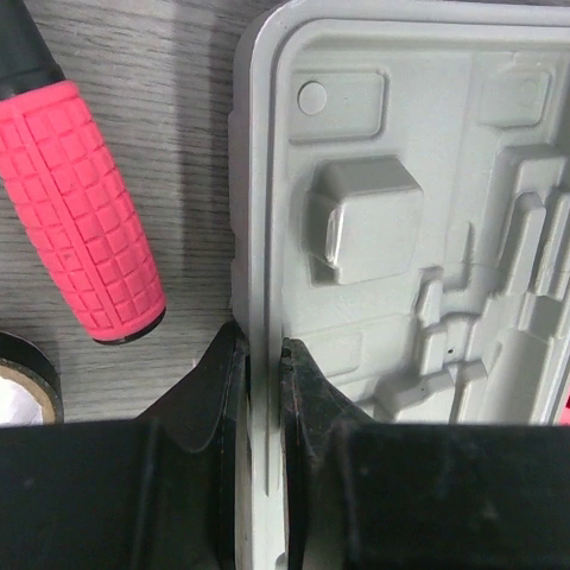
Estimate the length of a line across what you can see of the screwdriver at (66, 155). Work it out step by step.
Actual span ~ 2.1 cm
Edge pixels: (4, 185), (102, 138)
Span in pixels = sqrt((102 - 4)**2 + (185 - 138)**2) = 109 px
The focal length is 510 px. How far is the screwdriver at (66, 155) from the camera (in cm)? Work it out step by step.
Distance from the camera = focal length * actual span / span in pixels = 510 * 2.1 / 109 = 9.8 cm
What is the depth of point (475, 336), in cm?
18.1
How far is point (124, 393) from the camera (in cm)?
14.6
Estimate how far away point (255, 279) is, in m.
0.126
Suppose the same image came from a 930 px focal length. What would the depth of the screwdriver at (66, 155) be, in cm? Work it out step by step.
Distance from the camera = focal length * actual span / span in pixels = 930 * 2.1 / 109 = 17.9 cm
